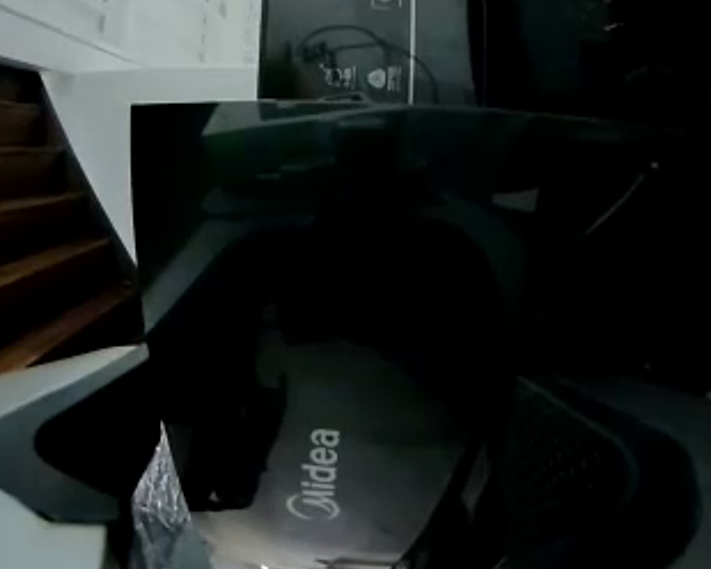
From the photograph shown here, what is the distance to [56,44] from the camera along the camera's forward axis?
3.698 ft

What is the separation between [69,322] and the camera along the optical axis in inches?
45.01

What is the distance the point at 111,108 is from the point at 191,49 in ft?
7.120

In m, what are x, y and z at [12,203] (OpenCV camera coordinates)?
(-1.402, -0.247, 1.014)

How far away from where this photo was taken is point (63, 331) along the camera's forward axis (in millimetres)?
1084

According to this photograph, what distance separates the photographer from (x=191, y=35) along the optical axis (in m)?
2.719

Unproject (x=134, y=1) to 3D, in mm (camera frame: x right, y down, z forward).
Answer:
(-1605, -1965, 1648)

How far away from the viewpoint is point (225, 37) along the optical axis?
133.87 inches

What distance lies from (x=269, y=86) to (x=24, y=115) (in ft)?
6.406

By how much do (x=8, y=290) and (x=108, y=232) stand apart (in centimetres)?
66.0

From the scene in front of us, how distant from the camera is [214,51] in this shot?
10.685 feet

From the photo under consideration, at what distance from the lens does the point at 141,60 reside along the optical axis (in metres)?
1.957

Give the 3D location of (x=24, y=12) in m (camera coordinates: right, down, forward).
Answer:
(-1.561, -1.168, 0.859)

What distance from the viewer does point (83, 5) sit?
136.0 cm

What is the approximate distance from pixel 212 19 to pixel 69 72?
250.7 centimetres

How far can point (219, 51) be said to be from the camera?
10.968 feet
